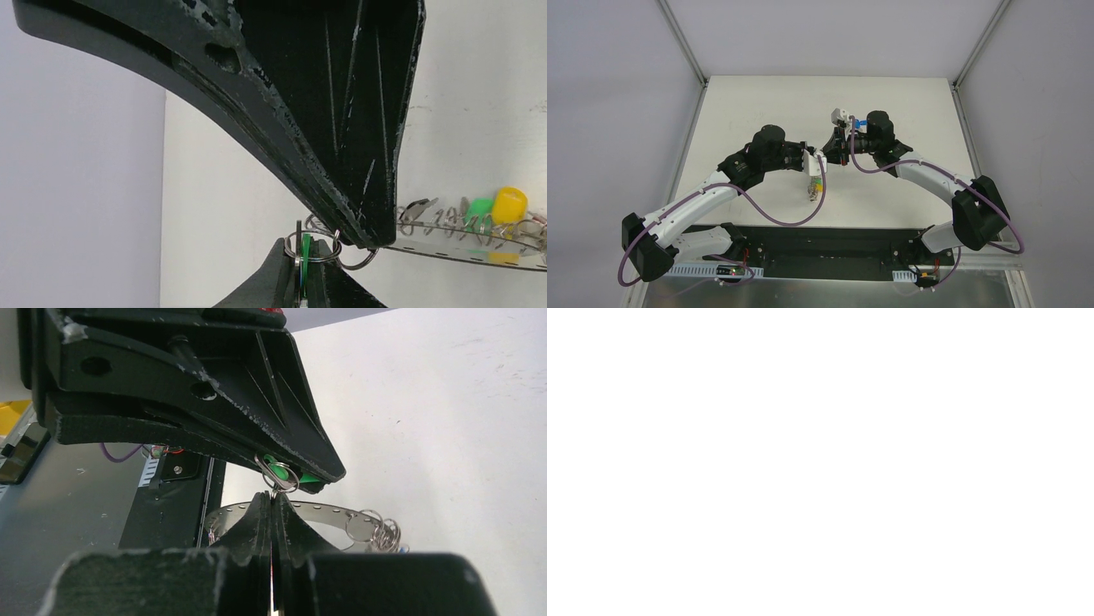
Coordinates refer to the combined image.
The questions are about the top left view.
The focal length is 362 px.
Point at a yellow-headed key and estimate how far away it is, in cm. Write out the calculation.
Pixel: (509, 205)
Opposite edges: (509, 187), (509, 223)
Size in the image = 223 − 187 = 36 px
True size ≈ 3.0 cm
Depth = focal length × true size / size in the image = 362 × 3.0 / 36 = 30.2 cm
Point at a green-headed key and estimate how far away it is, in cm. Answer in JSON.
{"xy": [304, 254], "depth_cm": 11.8}
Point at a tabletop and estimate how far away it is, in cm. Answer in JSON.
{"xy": [535, 83], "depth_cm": 28.0}
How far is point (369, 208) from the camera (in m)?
0.12
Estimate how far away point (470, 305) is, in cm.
31.8
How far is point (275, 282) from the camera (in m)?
0.09
